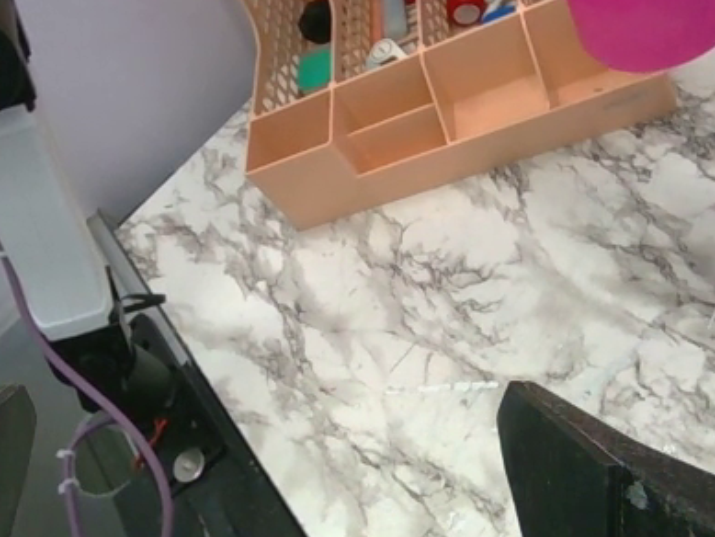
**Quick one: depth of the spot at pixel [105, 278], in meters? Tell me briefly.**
The depth is 0.57 meters.

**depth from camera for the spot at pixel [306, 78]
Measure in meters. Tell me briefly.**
I'd say 0.80 meters.

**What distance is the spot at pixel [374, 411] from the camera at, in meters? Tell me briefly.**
About 0.59 meters from the camera.

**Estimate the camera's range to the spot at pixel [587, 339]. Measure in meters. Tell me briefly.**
Maybe 0.54 meters.

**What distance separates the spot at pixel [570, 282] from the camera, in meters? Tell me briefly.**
Estimated at 0.57 meters.

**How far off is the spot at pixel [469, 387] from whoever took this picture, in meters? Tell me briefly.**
It's 0.56 meters away.

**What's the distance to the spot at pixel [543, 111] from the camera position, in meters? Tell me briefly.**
0.61 meters, roughly.

